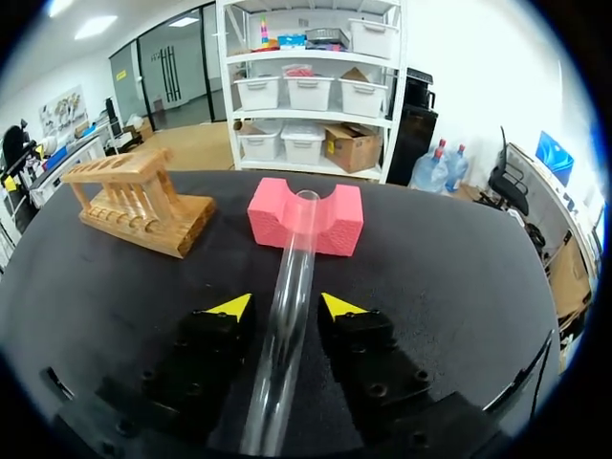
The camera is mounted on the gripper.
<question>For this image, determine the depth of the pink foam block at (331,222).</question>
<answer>5.4 in</answer>
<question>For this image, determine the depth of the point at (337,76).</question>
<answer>49.3 in</answer>
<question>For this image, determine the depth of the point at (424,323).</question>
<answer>4.3 in</answer>
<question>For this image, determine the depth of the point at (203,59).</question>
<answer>86.4 in</answer>
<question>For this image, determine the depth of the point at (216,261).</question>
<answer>6.0 in</answer>
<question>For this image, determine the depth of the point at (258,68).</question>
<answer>52.1 in</answer>
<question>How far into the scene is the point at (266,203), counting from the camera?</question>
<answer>5.7 in</answer>
